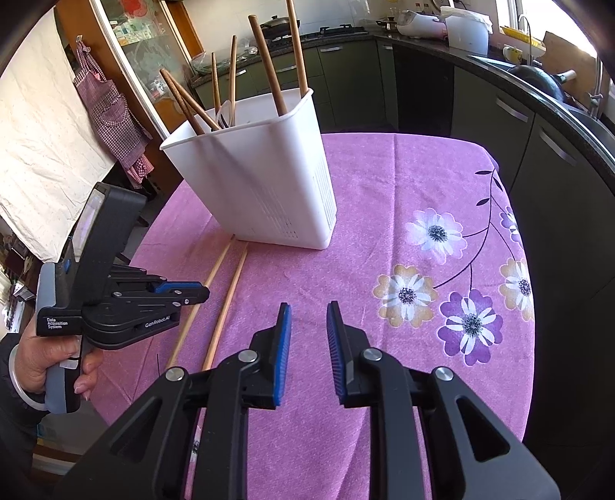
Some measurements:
The distance from the camera to the spot at pixel (482,134) is 0.541 metres.
The actual distance between the spot at pixel (303,107) and the spot at pixel (197,385) is close to 0.165 metres.
In terms of distance to the camera, between the spot at pixel (363,124) and the spot at pixel (197,385) the larger belongs to the spot at pixel (363,124).
